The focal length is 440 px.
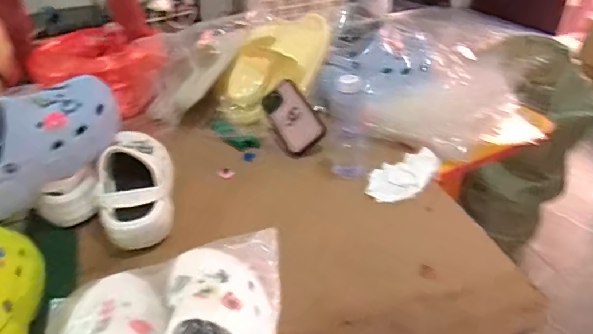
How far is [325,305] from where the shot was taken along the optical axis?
1.829 ft

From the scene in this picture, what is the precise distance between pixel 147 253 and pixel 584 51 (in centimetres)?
205.4

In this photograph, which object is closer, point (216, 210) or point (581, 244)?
point (216, 210)

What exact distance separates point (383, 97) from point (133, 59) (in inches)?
19.96

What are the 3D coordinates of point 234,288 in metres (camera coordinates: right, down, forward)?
(-0.070, 0.135, 0.498)

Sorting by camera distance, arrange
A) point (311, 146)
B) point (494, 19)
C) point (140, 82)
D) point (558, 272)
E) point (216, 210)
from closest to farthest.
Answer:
point (216, 210), point (311, 146), point (140, 82), point (558, 272), point (494, 19)

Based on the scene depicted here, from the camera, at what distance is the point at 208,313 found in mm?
451

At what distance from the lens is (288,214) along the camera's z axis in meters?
0.69

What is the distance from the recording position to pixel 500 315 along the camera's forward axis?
0.53m

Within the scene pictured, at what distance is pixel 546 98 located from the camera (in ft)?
3.80

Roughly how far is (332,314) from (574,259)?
1.09m

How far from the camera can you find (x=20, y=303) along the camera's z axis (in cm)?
53.0

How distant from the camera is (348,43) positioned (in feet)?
2.84

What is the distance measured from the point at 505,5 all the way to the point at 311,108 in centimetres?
216.4

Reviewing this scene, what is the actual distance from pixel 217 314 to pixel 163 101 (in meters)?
0.59

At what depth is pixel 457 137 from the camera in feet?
2.51

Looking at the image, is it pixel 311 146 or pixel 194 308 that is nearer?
pixel 194 308

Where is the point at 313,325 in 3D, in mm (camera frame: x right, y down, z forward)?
(20, 190, 538)

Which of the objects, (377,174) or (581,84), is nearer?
(377,174)

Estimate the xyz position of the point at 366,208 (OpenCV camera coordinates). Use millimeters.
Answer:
(109, 64, 687)

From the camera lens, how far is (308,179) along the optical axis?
74.8cm

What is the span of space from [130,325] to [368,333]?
268mm

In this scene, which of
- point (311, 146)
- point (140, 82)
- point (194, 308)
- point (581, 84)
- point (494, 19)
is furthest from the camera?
point (494, 19)
